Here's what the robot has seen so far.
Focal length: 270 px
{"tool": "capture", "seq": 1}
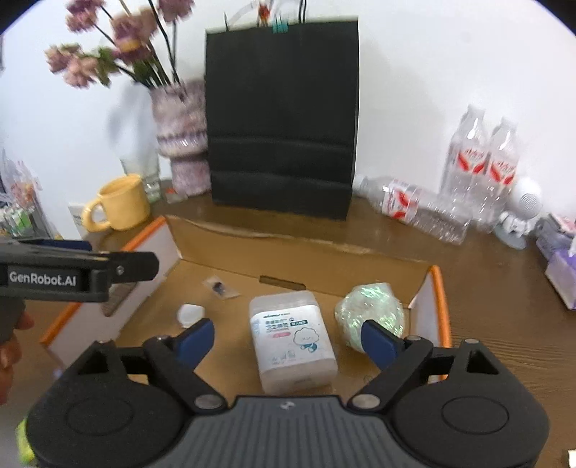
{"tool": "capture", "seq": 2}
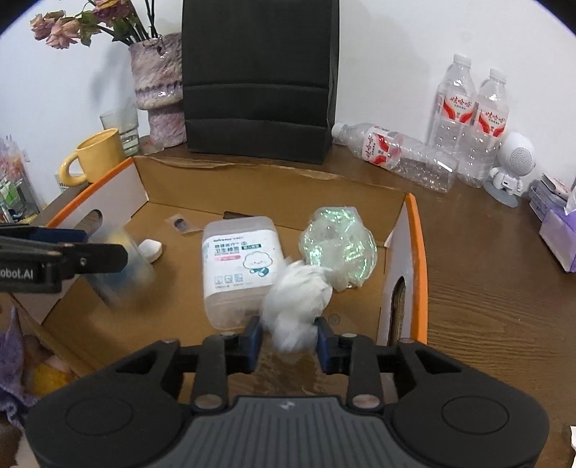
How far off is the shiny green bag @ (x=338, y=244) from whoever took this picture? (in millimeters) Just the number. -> 200
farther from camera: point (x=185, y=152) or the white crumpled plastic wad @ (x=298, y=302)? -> point (x=185, y=152)
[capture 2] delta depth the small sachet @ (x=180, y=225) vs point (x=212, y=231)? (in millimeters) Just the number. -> 66
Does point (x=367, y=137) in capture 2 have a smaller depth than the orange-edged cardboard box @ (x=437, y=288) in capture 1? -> No
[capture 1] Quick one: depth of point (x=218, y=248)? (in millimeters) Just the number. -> 327
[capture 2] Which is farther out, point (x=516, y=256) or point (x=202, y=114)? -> point (x=202, y=114)
